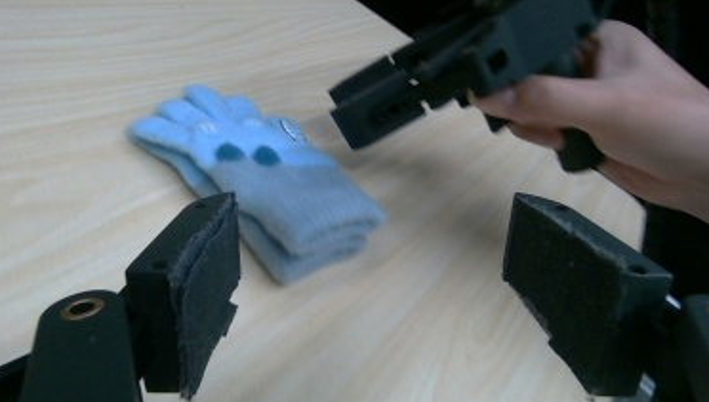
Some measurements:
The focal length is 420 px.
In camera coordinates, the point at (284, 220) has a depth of 0.180 meters.
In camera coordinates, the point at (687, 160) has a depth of 0.195 meters.
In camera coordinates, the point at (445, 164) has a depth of 0.320 meters.
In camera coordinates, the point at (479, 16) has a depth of 0.212 meters.
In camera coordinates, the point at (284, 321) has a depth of 0.177 meters.
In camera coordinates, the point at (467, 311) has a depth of 0.224 meters.
